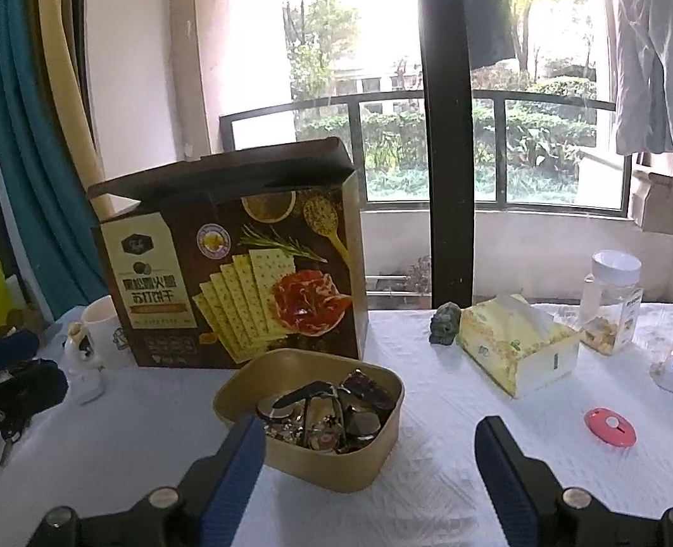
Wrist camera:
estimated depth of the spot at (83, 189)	0.56 m
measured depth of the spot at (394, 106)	1.96 m
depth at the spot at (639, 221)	1.61 m
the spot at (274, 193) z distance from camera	0.37 m
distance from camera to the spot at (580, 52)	1.65 m
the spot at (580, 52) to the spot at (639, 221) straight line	1.04 m
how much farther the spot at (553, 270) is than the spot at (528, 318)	1.54 m
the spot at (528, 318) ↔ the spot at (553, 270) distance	1.83 m
